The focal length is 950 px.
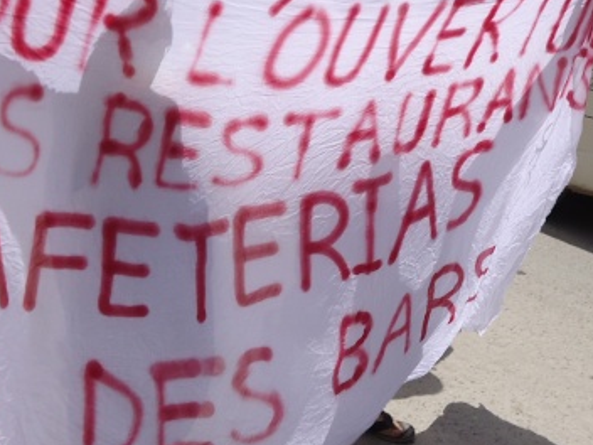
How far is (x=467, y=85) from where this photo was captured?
3.10 metres

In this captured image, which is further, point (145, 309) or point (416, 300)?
point (416, 300)

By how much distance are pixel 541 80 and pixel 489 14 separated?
15.7 inches

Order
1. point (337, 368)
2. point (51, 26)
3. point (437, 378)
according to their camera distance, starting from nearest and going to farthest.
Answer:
point (51, 26)
point (337, 368)
point (437, 378)

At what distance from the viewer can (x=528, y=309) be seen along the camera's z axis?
4.63 metres

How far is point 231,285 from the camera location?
99.7 inches

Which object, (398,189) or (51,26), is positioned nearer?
(51,26)

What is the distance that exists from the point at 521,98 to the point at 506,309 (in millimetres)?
1550

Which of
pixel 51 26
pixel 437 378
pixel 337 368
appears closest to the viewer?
pixel 51 26

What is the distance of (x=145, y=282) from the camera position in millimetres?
2402

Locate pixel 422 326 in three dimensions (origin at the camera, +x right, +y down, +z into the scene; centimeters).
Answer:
(41, 33, 311)

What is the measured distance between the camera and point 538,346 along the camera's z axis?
4.24m

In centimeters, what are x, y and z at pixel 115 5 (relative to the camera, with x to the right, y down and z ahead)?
(-43, -52, 224)

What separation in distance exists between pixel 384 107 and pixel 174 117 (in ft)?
2.42

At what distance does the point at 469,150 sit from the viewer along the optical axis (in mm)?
3140

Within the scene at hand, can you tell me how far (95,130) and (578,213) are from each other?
4.66m

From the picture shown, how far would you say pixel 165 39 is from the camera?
233 centimetres

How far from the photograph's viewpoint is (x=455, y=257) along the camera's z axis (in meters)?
3.19

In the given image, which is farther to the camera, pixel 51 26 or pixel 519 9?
pixel 519 9

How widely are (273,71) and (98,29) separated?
507 millimetres

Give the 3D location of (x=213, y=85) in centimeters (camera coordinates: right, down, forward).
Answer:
(-22, -36, 244)

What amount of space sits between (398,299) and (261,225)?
2.05 ft

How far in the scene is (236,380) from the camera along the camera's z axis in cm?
258
